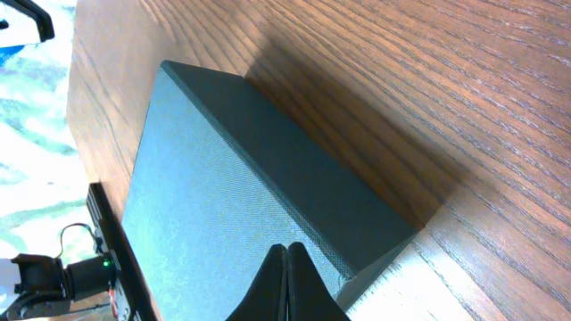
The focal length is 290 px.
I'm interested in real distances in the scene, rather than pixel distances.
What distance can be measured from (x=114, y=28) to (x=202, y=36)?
1.002ft

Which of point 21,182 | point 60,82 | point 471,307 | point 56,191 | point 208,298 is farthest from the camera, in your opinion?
point 56,191

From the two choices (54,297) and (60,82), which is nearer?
(54,297)

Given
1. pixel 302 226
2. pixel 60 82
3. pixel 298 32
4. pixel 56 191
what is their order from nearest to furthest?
pixel 302 226, pixel 298 32, pixel 60 82, pixel 56 191

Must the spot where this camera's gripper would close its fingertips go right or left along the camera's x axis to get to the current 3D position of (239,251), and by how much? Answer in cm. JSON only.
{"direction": "left", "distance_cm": 2.4}

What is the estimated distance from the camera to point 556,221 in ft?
0.443

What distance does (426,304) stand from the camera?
176 millimetres

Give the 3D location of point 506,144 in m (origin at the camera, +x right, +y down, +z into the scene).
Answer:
(0.114, -0.008, 0.146)

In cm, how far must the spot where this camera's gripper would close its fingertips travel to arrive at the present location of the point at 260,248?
5.6

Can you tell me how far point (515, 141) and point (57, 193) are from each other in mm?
1278

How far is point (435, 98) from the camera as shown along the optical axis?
0.549 ft

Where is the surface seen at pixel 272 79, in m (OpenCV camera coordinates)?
(-0.009, -0.070, 0.256)

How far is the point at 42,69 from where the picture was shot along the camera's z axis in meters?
0.765

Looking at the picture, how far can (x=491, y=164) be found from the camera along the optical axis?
0.496 ft

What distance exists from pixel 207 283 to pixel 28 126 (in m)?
0.958

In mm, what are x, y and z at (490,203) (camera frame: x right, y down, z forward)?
(110, 24, 152)

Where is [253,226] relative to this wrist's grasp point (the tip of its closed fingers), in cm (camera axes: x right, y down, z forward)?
(-1.5, 0.1, 5.7)

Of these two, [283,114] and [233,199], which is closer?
[233,199]

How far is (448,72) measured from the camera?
0.533 feet

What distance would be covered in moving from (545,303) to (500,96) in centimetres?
10.3

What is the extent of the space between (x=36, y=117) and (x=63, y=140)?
10.8cm

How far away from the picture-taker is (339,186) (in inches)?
6.94

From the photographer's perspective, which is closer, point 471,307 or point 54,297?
point 471,307

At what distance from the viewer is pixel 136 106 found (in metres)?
0.464

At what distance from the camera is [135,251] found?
0.899 feet

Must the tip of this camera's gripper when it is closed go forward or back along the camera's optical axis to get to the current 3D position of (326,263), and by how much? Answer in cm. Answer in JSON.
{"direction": "forward", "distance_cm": 2.7}

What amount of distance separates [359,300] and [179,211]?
0.472 feet
